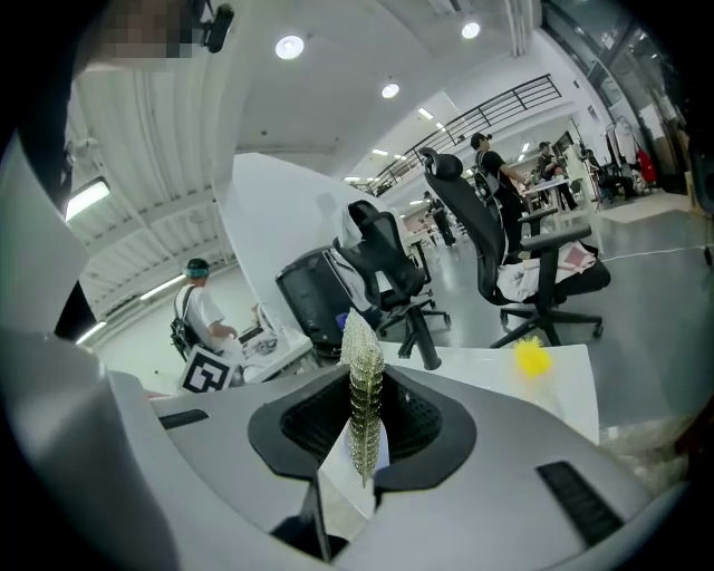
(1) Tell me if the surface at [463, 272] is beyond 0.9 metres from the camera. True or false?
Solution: true
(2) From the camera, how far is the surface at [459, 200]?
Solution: Close to 0.60 metres.
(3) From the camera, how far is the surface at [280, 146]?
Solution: Approximately 4.27 metres.
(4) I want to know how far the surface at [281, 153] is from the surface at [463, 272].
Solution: Approximately 6.40 metres.
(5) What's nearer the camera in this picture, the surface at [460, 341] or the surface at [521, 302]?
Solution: The surface at [521, 302] is closer to the camera.
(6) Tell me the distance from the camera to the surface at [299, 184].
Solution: 2.52 metres.
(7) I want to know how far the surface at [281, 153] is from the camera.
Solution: About 4.49 metres.
